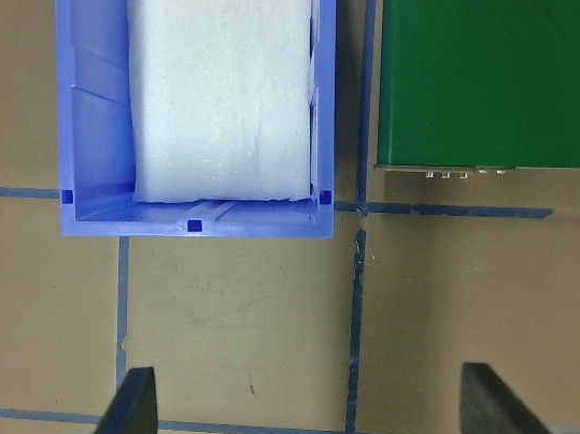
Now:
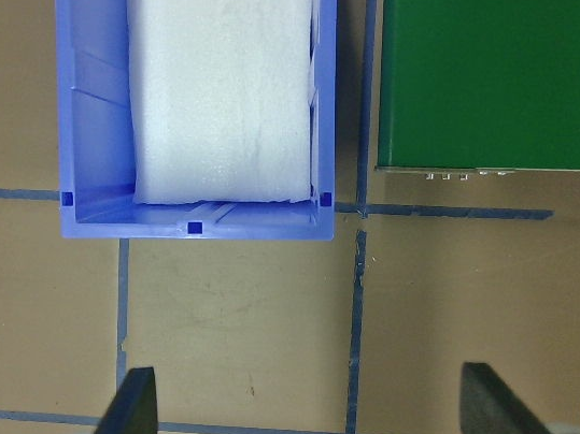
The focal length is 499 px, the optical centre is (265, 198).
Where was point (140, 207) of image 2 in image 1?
[140, 206]
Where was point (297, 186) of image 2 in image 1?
[297, 185]
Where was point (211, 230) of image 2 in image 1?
[211, 228]
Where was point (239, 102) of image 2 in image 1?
[239, 101]
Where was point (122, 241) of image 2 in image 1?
[122, 239]
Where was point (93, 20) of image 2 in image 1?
[92, 19]
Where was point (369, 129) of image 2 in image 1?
[369, 128]
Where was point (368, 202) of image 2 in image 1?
[368, 201]
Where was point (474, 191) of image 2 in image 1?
[473, 190]
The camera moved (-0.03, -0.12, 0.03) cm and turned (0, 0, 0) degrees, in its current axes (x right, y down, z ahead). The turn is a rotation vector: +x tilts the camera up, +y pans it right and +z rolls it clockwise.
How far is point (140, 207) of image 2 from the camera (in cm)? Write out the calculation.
Same point in image 1: (140, 206)
Lens distortion: small
Without the rotation = (140, 206) rotated by (0, 0, 0) degrees = (140, 206)
Disparity in y = 206 − 207 = -1 px, too small to triangulate
Depth by eye ≈ 45.6 cm
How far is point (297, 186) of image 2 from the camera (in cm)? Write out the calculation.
Same point in image 1: (297, 185)
Lens distortion: small
Without the rotation = (297, 185) rotated by (0, 0, 0) degrees = (297, 185)
Disparity in y = 185 − 186 = -1 px, too small to triangulate
Depth by eye ≈ 46.0 cm
